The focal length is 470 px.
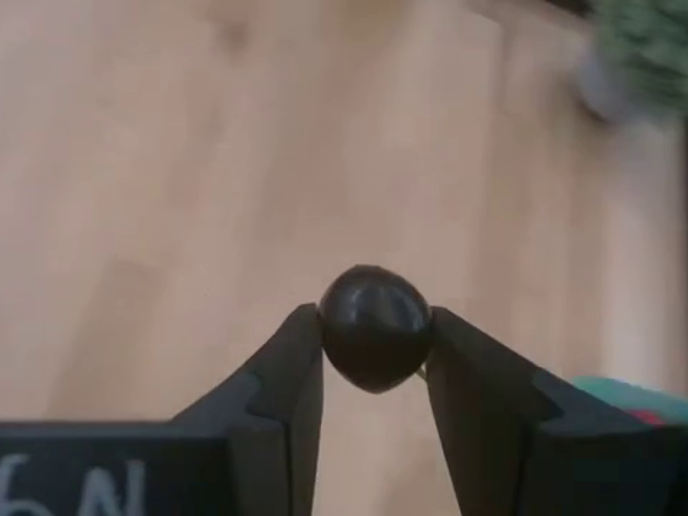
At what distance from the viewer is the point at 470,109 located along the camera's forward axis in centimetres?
45.9

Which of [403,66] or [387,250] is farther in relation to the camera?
[403,66]

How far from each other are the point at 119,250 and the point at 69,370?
0.086 meters

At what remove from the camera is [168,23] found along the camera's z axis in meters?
0.379

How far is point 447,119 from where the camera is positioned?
0.446m

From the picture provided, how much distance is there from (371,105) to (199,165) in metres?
0.166

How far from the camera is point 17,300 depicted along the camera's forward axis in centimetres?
29.1

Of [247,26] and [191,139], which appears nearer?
[191,139]

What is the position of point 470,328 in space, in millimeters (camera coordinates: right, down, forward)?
(24, 14, 92)

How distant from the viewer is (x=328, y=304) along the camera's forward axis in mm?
98

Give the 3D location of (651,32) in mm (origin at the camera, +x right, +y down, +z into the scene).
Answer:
(267, -196, 415)

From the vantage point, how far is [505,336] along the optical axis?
404 millimetres

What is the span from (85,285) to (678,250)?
0.556 m

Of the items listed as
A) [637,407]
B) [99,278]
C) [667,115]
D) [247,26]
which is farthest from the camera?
[667,115]

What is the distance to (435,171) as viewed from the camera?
1.396 ft

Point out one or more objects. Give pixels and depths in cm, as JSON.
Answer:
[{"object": "dark berry", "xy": [373, 328], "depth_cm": 9.4}]

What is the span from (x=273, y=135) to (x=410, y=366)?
0.318 metres

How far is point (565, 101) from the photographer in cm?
50.3
